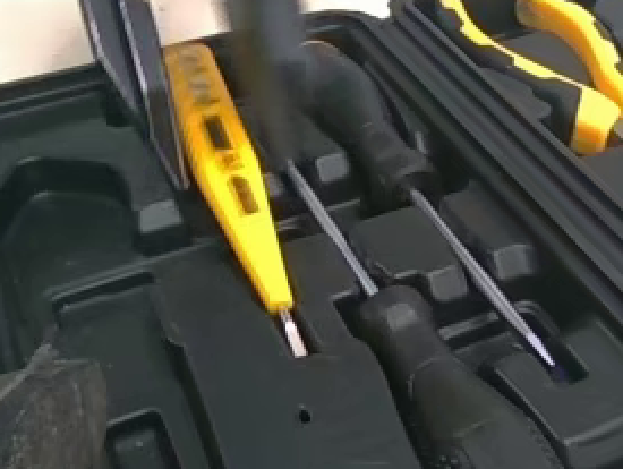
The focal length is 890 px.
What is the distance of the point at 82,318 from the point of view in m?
0.245

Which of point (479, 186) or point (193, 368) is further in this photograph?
point (479, 186)

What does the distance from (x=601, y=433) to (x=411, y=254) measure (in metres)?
0.070

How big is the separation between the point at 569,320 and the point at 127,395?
111 millimetres

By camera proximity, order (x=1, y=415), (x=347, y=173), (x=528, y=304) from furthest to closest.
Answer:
(x=347, y=173), (x=528, y=304), (x=1, y=415)

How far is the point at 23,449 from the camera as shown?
0.247 feet

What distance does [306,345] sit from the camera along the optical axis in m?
0.219

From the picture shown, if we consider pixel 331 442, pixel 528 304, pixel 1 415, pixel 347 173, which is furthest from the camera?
pixel 347 173

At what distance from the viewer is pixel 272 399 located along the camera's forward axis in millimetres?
203

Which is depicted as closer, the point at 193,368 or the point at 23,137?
the point at 193,368

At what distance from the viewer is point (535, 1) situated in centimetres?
33.1

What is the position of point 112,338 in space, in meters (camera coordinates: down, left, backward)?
(0.028, 0.051, -0.236)

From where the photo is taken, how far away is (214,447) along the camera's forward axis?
19.6 cm

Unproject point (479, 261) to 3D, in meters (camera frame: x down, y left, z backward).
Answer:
(0.008, -0.045, -0.238)

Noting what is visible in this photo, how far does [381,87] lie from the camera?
0.973 feet

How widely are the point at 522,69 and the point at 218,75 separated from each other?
9.7cm

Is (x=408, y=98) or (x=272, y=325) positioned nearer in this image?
(x=272, y=325)

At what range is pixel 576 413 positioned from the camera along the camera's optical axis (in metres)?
0.194

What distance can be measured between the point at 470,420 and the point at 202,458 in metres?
0.061

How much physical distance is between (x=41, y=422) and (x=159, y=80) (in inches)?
6.83

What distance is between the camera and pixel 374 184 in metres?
0.263

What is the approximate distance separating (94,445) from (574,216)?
0.548ft

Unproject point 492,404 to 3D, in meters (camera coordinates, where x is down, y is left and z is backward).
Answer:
(0.037, -0.039, -0.190)
